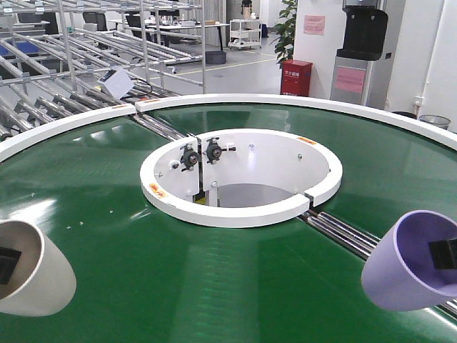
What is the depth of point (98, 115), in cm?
159.4
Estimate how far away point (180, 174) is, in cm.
129.0
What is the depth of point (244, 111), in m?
1.88
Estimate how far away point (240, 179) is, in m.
1.45
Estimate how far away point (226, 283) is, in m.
0.71
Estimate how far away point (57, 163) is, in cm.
121.3
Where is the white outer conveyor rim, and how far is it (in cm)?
(47, 137), 138.9 cm
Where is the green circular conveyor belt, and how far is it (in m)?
(146, 272), 0.740 m
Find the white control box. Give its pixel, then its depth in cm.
(119, 81), 208.0 cm
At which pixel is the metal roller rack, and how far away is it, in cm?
(66, 47), 221.7 cm
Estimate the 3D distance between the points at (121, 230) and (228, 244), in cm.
27.0
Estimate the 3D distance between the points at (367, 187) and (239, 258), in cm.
51.2
